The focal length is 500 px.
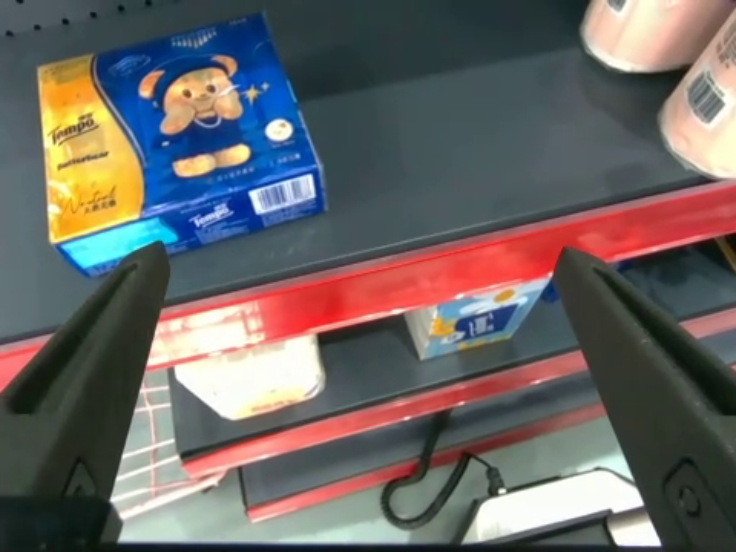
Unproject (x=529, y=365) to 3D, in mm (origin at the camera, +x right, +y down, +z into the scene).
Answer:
(225, 126, 728)

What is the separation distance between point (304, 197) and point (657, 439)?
244mm

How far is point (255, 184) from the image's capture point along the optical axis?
280 mm

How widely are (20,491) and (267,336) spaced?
26.5 centimetres

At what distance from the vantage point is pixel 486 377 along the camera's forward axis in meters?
0.721

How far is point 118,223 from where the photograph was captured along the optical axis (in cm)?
27.2

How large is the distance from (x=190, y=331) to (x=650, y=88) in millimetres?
364

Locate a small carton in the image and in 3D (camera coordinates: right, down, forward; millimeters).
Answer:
[474,322], at (130, 58, 637)

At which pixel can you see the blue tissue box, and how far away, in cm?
[181,138], 29.0 cm

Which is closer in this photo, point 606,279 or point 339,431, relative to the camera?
point 606,279

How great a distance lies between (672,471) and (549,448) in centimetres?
119.0

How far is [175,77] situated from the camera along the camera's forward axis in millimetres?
311

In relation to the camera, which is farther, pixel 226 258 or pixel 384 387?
pixel 384 387

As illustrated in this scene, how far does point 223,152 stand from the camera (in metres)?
0.287

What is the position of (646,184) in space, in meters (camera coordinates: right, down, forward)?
(0.182, -0.060, 0.346)

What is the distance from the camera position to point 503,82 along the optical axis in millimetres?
381

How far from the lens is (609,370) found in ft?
0.350

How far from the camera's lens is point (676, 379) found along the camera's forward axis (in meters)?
0.088

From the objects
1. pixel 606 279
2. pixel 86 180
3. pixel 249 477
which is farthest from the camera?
pixel 249 477
